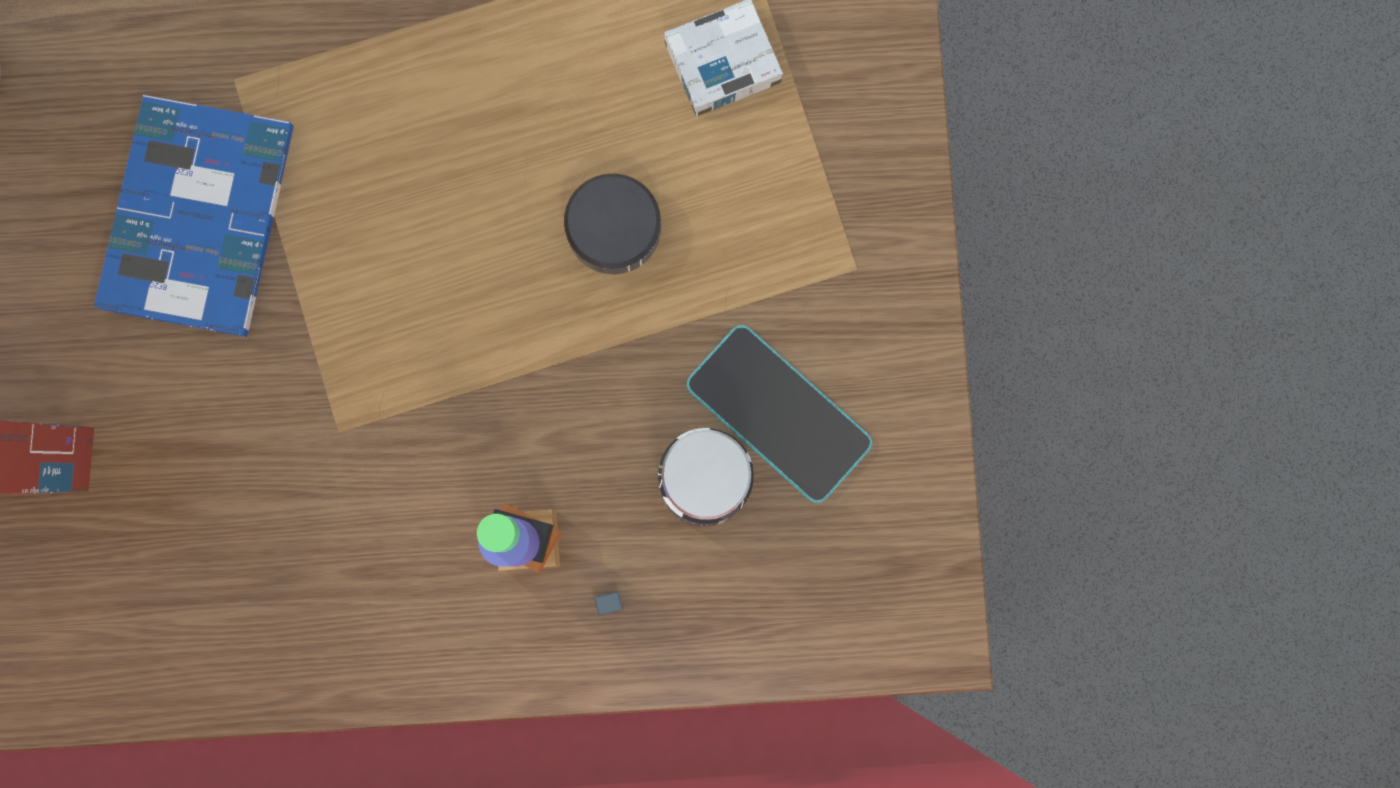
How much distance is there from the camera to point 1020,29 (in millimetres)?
2247

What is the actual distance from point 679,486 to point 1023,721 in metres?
1.083

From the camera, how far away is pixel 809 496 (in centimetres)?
135.1

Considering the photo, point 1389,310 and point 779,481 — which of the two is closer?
point 779,481

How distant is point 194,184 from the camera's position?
1.368 m

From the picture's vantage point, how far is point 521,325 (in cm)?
137.1

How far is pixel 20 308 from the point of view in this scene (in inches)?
53.90

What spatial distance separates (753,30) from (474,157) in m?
0.274

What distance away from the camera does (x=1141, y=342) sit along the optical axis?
7.214ft

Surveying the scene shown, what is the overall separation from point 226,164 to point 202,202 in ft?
0.131

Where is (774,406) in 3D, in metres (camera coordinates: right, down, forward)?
(0.066, 0.011, 1.359)

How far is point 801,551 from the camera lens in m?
1.354

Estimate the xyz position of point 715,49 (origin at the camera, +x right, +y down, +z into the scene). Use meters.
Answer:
(0.014, -0.306, 1.372)

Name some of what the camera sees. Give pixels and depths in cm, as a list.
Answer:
- phone (779, 414): 135.9 cm
- book (194, 216): 136.5 cm

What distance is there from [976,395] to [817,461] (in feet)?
2.898

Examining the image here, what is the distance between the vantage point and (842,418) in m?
1.359
